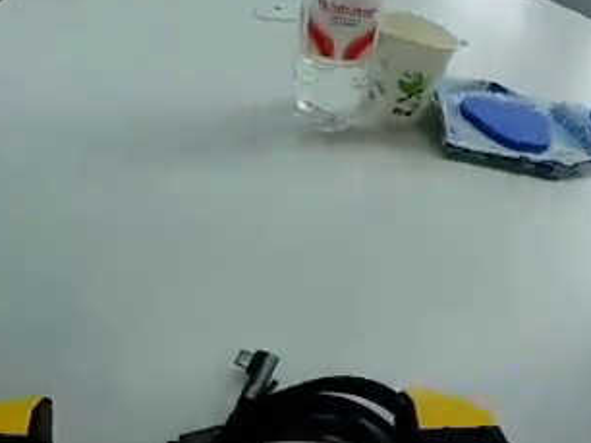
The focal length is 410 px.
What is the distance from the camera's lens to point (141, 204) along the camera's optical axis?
23.9 cm

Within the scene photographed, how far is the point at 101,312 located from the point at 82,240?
5.1 cm

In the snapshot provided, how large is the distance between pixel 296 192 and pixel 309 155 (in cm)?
3.9

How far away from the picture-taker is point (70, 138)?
0.27 meters

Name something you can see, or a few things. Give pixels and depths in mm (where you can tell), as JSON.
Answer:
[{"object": "paper cup", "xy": [412, 66], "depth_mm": 275}, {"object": "white table", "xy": [95, 204], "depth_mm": 234}, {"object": "blue-pad pack", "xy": [516, 124], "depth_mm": 345}, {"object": "water bottle", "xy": [338, 31]}]

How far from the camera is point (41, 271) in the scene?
0.20 meters

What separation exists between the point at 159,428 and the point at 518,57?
0.63 m

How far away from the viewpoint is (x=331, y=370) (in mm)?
188

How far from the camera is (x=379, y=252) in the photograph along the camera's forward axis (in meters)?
0.24

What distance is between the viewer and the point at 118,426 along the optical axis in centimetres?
15.3

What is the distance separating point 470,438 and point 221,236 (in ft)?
0.58

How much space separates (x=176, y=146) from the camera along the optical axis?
0.913 feet

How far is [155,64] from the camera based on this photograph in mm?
354

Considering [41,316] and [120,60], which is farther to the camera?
[120,60]

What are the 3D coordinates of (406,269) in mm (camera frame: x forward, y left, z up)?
(234, -66, -28)

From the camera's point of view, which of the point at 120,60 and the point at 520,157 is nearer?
the point at 520,157

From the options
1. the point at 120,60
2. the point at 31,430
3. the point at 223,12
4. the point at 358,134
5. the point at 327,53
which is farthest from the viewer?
the point at 223,12

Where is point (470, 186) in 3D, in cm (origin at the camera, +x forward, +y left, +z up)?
(29.2, -13.5, 2.6)
